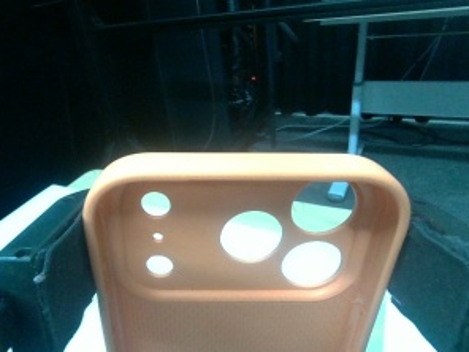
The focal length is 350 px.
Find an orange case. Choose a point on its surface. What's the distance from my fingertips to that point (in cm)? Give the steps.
Where the fingertips would meet: at (229, 209), depth ≈ 11.2 cm
Orange case: at (213, 321), depth ≈ 9.6 cm
Ahead = object depth - fingertip depth = 9.6 - 11.2 = -1.6 cm
Right of the fingertips ≈ -0.6 cm
Down from the fingertips ≈ 3.0 cm
Total distance = √(ahead² + right² + down²) = √((-1.6)² + (-0.6)² + 3.0²) = 3.5 cm
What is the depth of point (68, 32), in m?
1.342
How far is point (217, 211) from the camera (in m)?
0.085
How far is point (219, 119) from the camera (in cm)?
159.5
